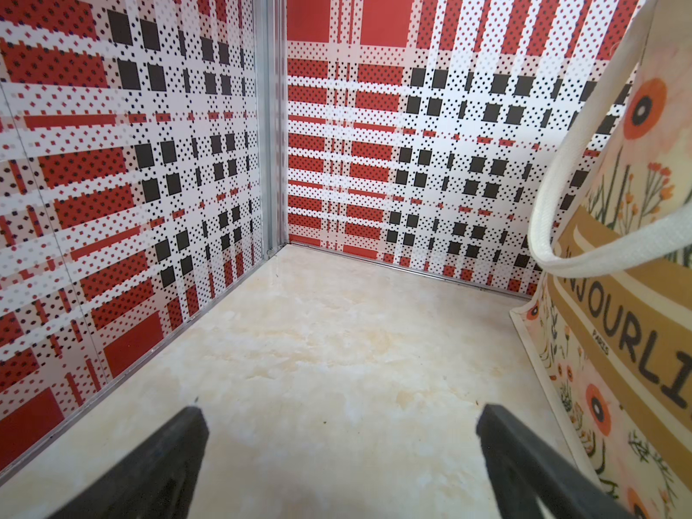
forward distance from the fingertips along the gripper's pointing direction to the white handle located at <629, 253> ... 6.7 cm.
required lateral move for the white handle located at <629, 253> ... Right.
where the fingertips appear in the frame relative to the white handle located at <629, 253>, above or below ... Below.
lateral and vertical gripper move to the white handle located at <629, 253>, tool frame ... Right by 14.3 cm, up by 2.4 cm.
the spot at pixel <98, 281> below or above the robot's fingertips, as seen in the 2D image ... Above.
